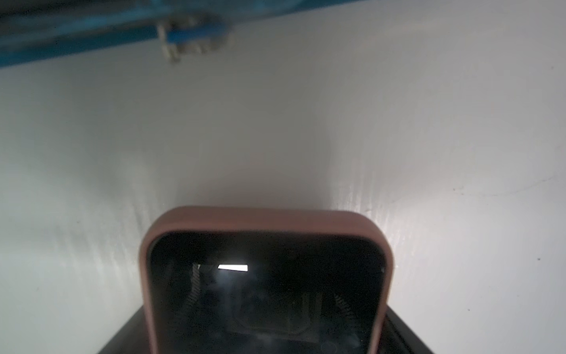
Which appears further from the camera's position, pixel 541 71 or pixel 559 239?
pixel 559 239

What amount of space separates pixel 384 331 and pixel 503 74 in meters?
0.090

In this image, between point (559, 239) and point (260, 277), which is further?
point (559, 239)

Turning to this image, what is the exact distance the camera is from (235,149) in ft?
0.296

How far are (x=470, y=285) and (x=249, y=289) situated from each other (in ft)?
0.416

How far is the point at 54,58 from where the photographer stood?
0.067 m

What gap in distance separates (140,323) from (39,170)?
0.183 feet

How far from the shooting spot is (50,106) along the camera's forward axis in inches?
2.83

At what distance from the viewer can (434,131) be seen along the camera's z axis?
0.332 feet

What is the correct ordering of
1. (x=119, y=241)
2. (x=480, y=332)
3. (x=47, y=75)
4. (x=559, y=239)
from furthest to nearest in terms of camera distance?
(x=480, y=332)
(x=559, y=239)
(x=119, y=241)
(x=47, y=75)

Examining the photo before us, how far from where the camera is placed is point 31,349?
10.8 cm

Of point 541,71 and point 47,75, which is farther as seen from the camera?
point 541,71

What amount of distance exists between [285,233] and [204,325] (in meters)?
0.038

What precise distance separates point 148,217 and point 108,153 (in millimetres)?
26

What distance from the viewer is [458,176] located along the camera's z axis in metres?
0.113

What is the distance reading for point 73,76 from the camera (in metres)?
0.070

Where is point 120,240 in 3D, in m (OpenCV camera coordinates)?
(-0.062, 0.022, 0.097)

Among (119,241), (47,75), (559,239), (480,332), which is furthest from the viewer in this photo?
(480,332)

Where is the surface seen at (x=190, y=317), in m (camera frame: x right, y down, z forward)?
(-0.028, 0.039, 0.081)

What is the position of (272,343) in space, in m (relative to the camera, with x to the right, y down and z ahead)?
(-0.004, 0.048, 0.086)

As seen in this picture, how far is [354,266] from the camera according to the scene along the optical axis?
0.254ft

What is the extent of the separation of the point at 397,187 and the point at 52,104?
0.398 feet

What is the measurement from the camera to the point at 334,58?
83 millimetres
